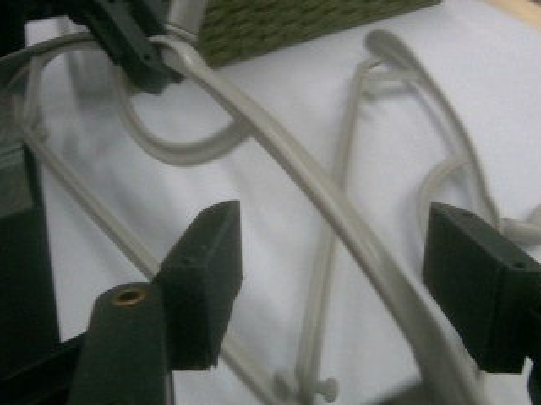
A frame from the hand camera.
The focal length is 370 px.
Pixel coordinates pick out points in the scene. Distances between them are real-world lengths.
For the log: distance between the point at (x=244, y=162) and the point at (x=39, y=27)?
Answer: Approximately 32.5 centimetres
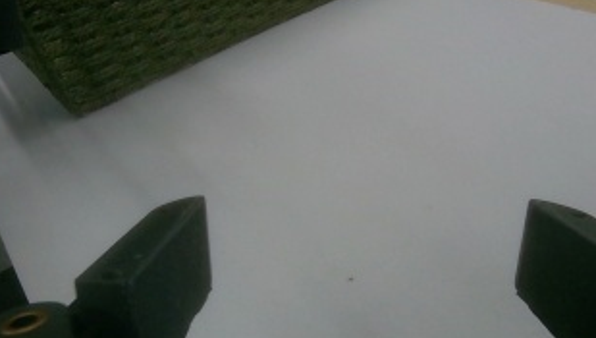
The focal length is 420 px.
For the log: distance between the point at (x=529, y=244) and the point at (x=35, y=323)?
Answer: Approximately 9.4 centimetres
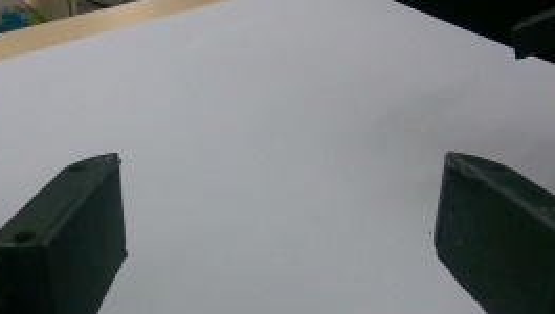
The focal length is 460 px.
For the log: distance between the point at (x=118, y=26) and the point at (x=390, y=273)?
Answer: Approximately 40.9 centimetres
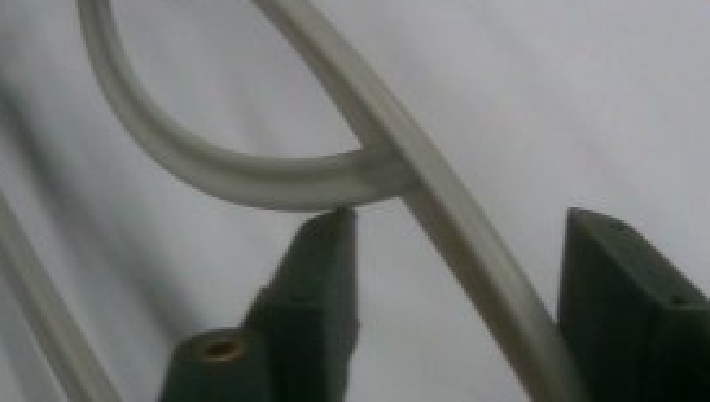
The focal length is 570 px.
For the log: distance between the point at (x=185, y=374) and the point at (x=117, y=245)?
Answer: Approximately 14.9 centimetres
